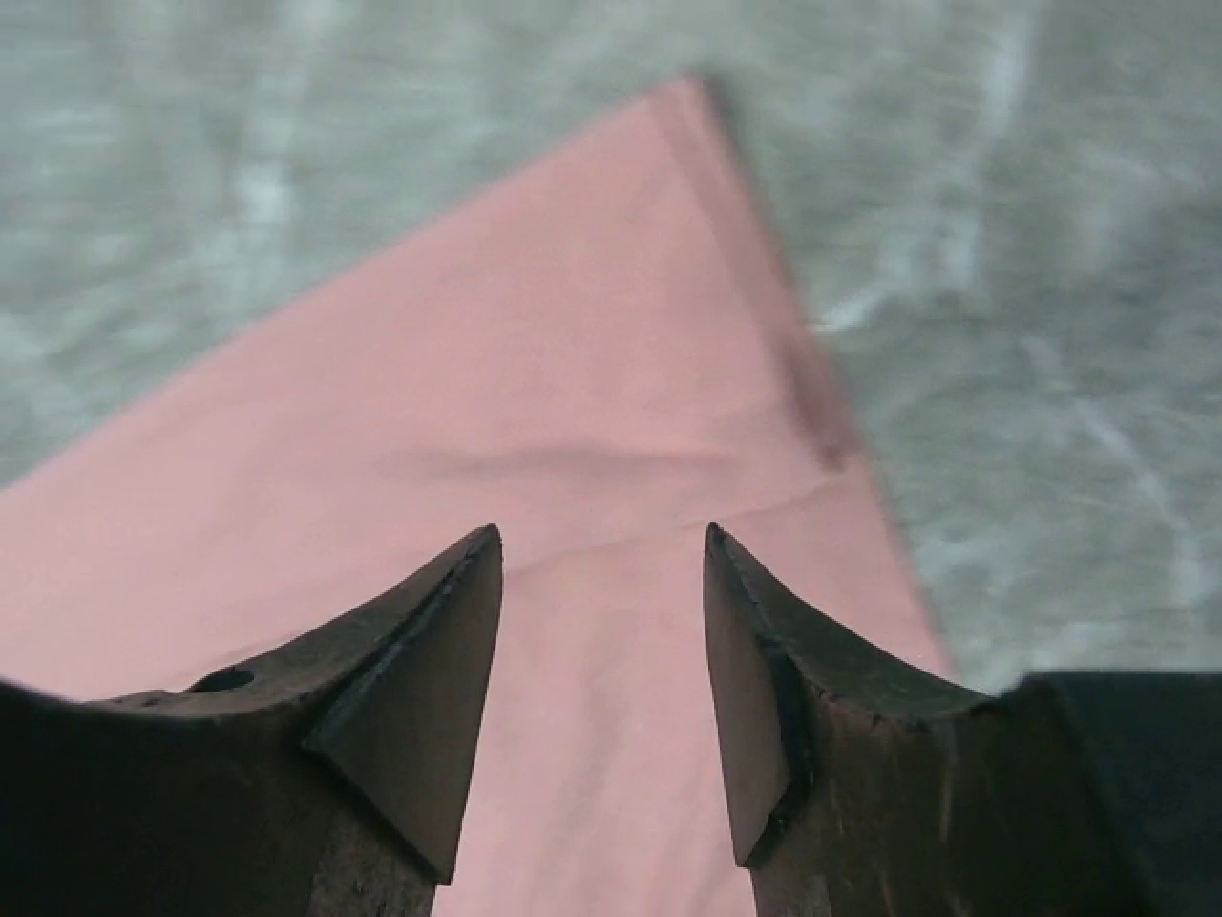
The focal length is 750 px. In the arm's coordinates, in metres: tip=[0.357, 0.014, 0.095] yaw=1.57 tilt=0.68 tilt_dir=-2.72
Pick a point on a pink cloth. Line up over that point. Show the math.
Pink cloth: pixel (579, 367)
Spot straight below the gripper: (698, 446)
Error right in the picture ≈ -0.038 m
Error up in the picture ≈ 0.022 m
Picture right, in the arm's axes = (cos(yaw), sin(yaw)) = (cos(1.57), sin(1.57)) = (0.001, 1.000)
Picture up, in the arm's axes = (-sin(yaw), cos(yaw)) = (-1.000, 0.001)
Move = error right · picture right + error up · picture up = -0.038 · (0.001, 1.000) + 0.022 · (-1.000, 0.001) = (-0.022, -0.038) m
Goal = tip + move = (0.357, 0.014) + (-0.022, -0.038) = (0.335, -0.024) m
Distance to move = √((-0.022)² + (-0.038)²) = 0.044 m
Lined up to begin with (within 0.02 m)? 0.044 ≥ 0.02, so no
